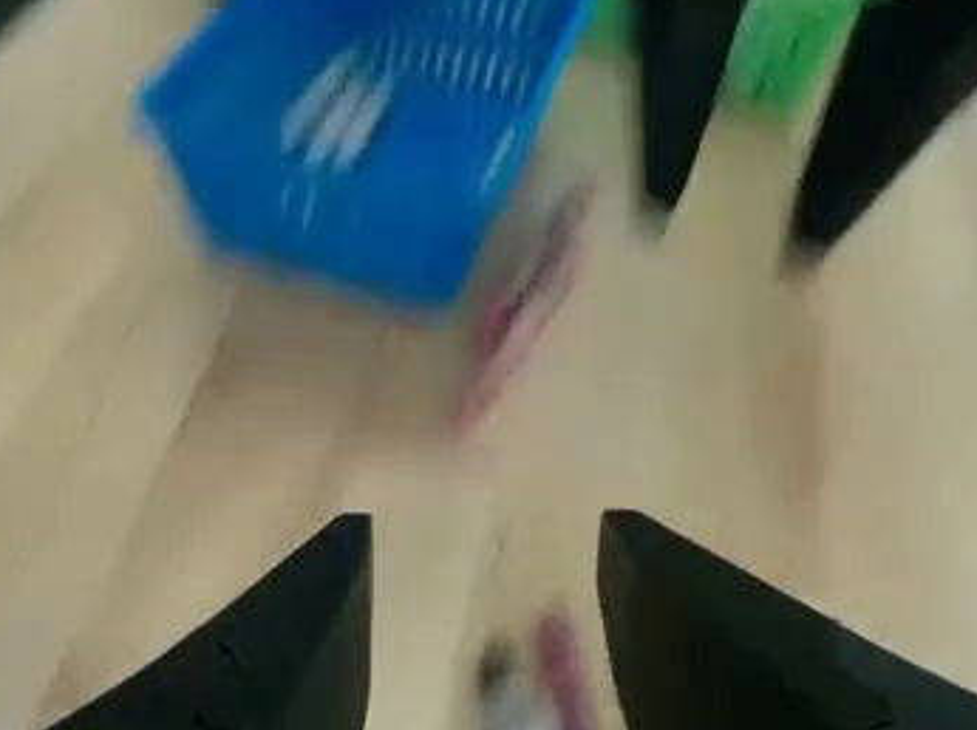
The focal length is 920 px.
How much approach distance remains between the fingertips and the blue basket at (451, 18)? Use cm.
30.6 centimetres
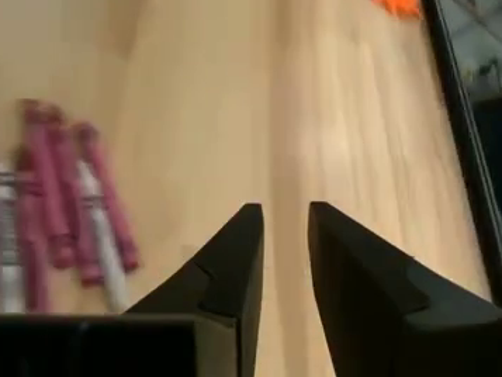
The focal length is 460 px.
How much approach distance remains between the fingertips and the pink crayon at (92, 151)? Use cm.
11.9 centimetres
